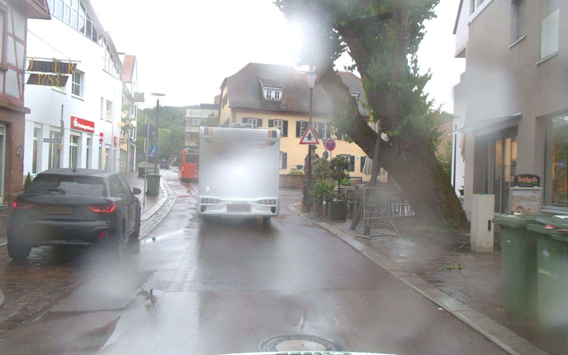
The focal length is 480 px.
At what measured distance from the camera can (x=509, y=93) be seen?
15.0 m

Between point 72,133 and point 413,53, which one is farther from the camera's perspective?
point 72,133

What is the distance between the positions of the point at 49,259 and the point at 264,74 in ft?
152

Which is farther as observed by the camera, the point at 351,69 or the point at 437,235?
the point at 351,69

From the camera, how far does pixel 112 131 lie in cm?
4072

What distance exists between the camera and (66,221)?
7480 mm

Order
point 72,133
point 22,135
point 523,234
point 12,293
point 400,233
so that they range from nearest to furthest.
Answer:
point 523,234, point 12,293, point 400,233, point 22,135, point 72,133

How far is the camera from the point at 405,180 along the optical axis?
38.6 ft

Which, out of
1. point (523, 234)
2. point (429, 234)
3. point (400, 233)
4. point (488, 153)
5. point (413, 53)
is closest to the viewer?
point (523, 234)

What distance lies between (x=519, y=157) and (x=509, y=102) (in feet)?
6.48

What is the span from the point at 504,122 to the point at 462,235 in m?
6.38

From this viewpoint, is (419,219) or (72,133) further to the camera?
(72,133)

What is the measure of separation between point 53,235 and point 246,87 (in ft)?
142

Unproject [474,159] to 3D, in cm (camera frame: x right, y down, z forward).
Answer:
(706, -55, 1817)

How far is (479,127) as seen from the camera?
17656 mm

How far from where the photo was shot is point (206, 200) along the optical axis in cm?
1249

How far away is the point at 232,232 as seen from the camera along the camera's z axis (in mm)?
12556

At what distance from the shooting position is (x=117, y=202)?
7.77 m

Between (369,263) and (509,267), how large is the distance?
3.12m

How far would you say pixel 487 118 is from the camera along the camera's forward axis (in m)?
16.9

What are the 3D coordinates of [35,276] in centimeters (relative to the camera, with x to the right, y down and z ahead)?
(-386, 148, 729)

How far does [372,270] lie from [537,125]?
8100mm

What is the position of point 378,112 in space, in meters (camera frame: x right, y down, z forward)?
(2.22, -1.47, 11.81)
